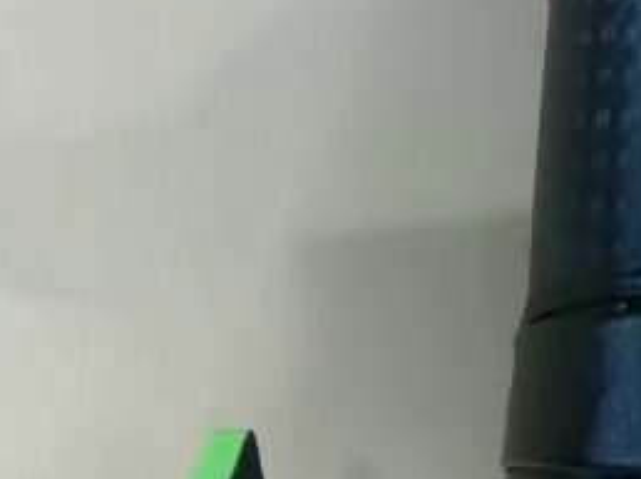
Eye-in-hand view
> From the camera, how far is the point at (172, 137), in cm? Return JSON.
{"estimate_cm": 19.4}
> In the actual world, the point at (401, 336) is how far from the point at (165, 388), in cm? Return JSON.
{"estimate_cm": 6.3}
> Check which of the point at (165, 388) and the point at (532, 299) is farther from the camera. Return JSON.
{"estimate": "point at (165, 388)"}
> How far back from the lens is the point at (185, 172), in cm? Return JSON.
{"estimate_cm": 19.7}
